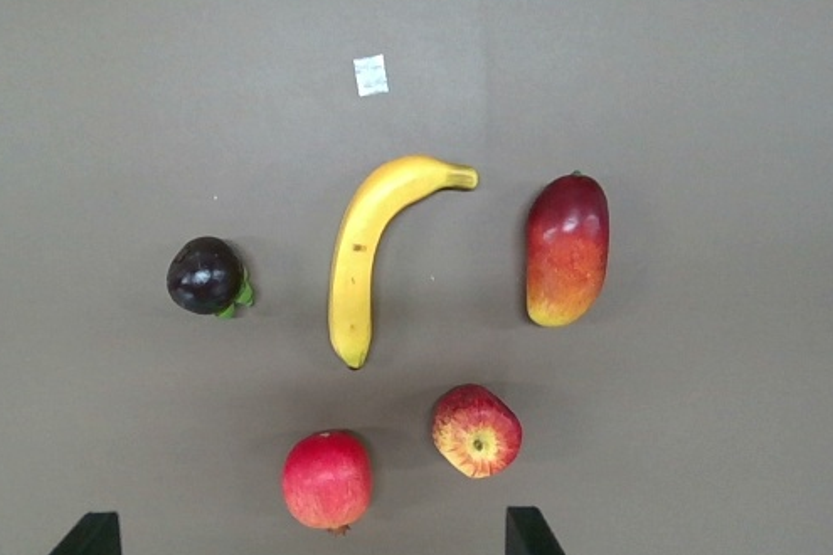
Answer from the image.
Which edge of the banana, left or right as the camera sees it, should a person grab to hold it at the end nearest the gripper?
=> left
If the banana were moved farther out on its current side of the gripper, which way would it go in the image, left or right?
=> right
